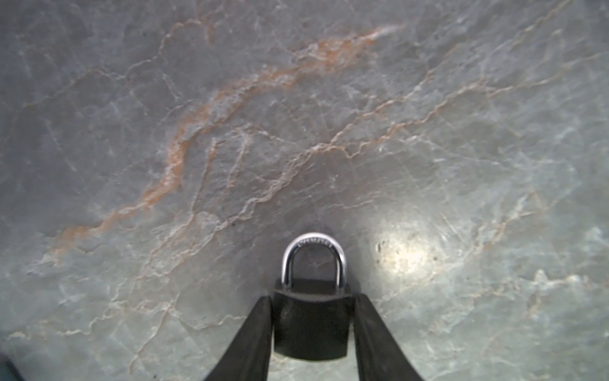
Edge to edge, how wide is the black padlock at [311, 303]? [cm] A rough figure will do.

3cm, roughly.

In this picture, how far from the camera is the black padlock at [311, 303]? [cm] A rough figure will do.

About 8cm from the camera.

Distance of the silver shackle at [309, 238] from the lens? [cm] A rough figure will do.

Looks like 9cm.

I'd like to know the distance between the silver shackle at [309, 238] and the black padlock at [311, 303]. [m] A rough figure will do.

It's about 0.02m.

